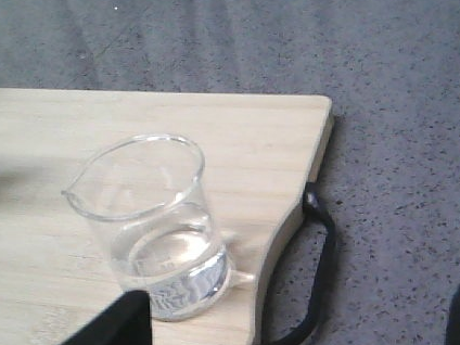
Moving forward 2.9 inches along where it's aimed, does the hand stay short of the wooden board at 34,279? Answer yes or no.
Yes.

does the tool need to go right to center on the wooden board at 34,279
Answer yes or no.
No.

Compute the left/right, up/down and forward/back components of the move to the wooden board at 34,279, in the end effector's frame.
Left 4.8 inches; down 2.2 inches; forward 4.6 inches.

